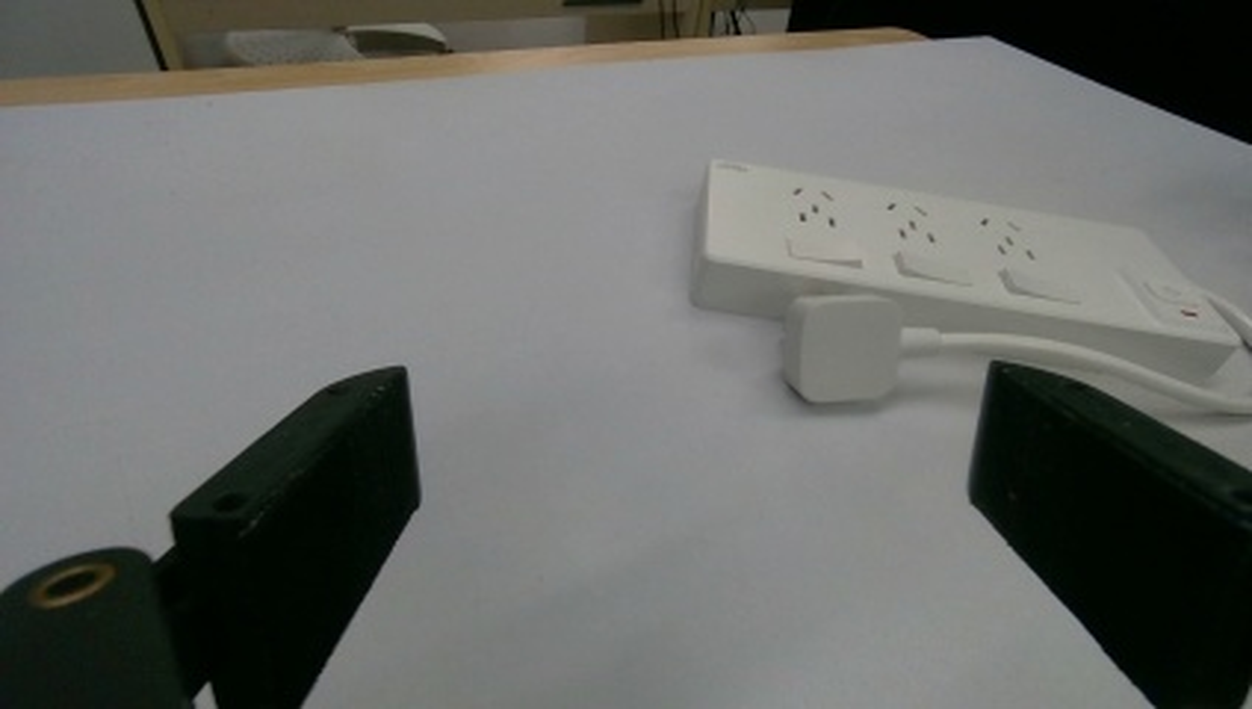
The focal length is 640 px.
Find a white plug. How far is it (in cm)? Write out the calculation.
Pixel: (840, 347)
Endpoints: (783, 350), (899, 350)
Size in the image = 899 - 783 = 116 px
True size ~ 3.9 cm
Depth = focal length * true size / size in the image = 640 * 3.9 / 116 = 21.5 cm
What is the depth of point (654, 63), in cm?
46.7
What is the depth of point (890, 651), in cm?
16.5
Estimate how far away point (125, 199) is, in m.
0.273
